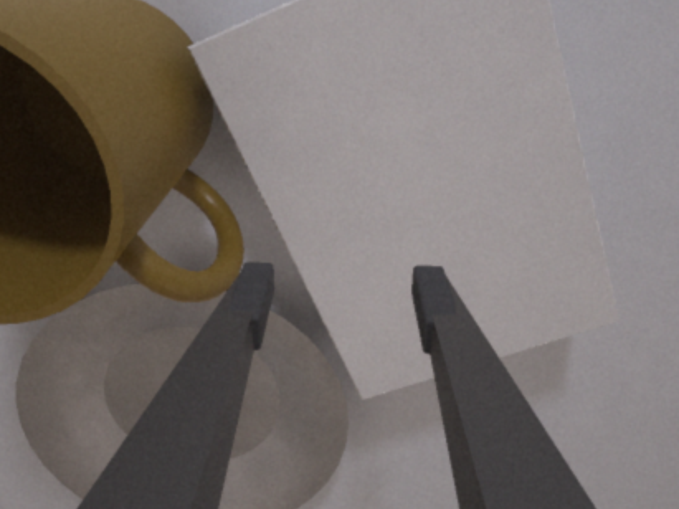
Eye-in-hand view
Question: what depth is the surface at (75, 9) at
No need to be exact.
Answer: Looking through the camera, the surface at (75, 9) is about 15 cm away.

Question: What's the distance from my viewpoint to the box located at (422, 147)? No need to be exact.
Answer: The image puts the box located at (422, 147) at a depth of 19 cm.

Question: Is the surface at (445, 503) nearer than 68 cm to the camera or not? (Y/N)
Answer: Y

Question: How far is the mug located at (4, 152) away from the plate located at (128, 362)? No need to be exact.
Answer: Straight-line distance, the mug located at (4, 152) to the plate located at (128, 362): 13 cm.

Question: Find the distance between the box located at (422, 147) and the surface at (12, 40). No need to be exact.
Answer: A string stretched from the box located at (422, 147) to the surface at (12, 40) would measure 13 cm.

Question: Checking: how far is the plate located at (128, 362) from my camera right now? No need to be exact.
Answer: From the look of it, the plate located at (128, 362) is 28 cm from the camera.

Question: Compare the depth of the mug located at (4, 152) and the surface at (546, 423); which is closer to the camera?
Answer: Measured from the camera, the closer of the mug located at (4, 152) and the surface at (546, 423) is the mug located at (4, 152).

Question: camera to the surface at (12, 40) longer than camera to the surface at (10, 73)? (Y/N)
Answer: N

